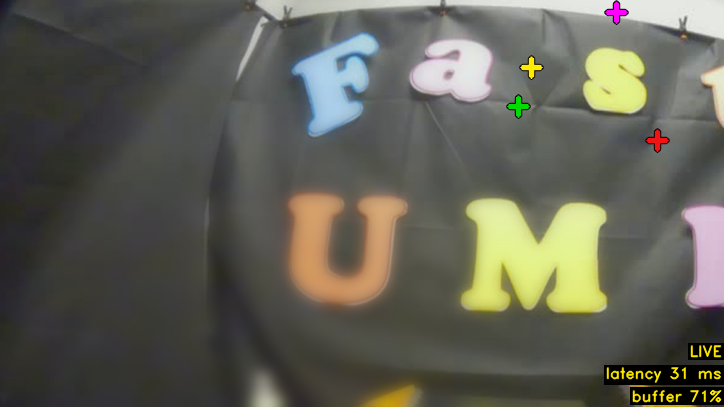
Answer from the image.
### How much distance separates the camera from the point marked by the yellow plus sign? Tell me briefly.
98.6 centimeters, roughly.

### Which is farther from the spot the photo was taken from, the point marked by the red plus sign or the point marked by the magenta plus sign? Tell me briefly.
The point marked by the magenta plus sign.

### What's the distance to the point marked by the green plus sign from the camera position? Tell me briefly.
That's 96.2 centimeters.

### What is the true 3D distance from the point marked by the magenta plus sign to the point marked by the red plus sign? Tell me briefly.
approx 59.1 centimeters

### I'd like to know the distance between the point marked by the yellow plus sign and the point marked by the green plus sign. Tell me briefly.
~15.8 centimeters

